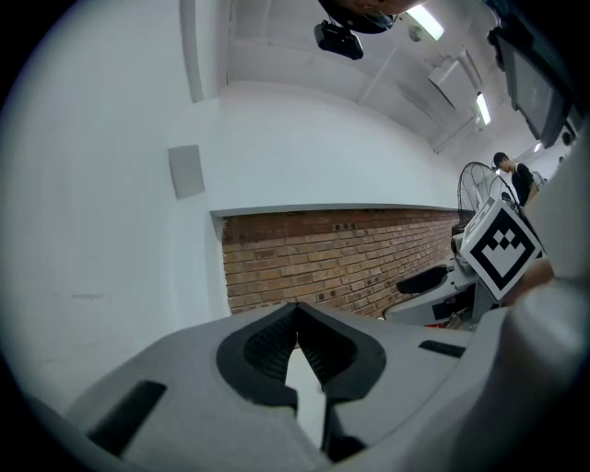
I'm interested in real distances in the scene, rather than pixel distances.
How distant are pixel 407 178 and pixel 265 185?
142.2 centimetres

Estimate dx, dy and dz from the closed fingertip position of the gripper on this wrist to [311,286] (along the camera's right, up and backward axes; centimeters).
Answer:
(8.0, -24.1, -67.4)

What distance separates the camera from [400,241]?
41.95 inches

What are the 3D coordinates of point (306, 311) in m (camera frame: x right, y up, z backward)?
(0.007, -0.053, -0.091)

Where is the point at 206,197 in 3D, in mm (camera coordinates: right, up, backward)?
(-432, 185, -598)

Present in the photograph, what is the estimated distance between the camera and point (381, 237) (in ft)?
3.332

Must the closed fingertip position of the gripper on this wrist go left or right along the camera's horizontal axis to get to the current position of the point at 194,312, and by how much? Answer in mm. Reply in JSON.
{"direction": "left", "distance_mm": 405}

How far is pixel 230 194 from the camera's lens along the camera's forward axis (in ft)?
2.145

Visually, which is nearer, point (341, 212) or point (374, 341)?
point (374, 341)

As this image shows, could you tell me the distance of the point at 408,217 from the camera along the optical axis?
3.902 feet

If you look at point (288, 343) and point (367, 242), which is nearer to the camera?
point (288, 343)

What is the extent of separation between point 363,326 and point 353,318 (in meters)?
0.011

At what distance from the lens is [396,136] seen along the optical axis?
142.7cm

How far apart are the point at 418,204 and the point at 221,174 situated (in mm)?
1628

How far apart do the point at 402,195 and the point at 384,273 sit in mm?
690

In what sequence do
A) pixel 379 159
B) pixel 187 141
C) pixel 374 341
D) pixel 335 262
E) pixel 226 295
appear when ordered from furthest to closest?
pixel 379 159 > pixel 335 262 > pixel 226 295 > pixel 187 141 > pixel 374 341

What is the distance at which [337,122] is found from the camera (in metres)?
1.092

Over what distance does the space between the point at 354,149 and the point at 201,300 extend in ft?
4.623

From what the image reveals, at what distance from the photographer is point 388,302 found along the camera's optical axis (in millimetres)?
873

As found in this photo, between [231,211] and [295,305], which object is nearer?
[295,305]

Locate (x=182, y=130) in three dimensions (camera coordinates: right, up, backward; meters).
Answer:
(-0.530, 0.496, -0.451)

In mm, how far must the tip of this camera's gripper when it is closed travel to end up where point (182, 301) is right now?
598

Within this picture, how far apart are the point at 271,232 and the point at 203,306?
517 millimetres

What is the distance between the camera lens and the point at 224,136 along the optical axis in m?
0.735

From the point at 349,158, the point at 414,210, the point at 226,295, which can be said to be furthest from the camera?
the point at 414,210

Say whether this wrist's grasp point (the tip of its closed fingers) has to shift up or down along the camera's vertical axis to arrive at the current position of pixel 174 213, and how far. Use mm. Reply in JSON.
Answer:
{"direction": "up", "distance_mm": 155}

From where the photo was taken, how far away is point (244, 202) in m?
0.664
